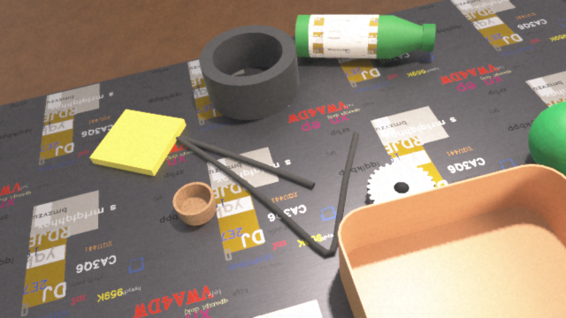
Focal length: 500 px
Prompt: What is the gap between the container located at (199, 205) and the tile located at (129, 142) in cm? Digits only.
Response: 4.8

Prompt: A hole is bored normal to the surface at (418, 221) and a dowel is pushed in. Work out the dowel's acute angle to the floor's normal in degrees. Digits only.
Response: 90

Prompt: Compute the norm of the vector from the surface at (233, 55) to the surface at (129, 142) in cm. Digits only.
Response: 15.5

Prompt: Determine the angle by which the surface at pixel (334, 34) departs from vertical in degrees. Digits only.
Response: 40

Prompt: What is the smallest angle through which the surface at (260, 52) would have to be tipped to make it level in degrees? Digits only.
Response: 90

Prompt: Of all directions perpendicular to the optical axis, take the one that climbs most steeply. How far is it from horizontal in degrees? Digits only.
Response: 42

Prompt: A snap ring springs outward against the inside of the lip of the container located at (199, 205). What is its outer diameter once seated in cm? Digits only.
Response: 3.2

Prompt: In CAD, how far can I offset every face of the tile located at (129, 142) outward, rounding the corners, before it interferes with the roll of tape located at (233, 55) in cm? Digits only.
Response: 3.7

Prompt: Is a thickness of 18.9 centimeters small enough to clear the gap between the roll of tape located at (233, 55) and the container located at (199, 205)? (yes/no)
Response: No

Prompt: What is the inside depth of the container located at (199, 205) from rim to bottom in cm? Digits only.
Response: 1.5

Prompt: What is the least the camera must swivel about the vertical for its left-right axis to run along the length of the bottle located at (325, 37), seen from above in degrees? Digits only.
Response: 10

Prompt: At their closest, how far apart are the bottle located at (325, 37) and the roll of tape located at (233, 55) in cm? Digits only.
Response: 0.9

